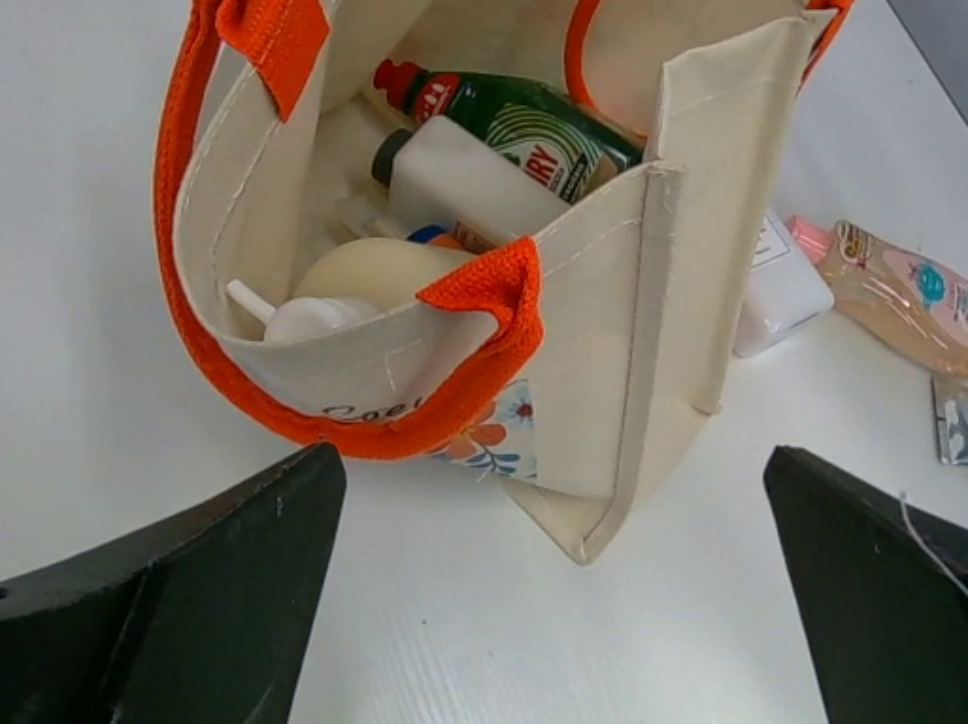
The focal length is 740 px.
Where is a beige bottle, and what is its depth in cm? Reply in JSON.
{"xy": [902, 296], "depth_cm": 54.4}
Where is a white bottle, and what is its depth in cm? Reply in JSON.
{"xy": [446, 180], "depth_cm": 40.5}
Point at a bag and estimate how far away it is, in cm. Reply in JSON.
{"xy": [702, 16], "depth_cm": 41.0}
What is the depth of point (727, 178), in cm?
31.3
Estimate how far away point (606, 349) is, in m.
0.291
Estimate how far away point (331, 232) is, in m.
0.429
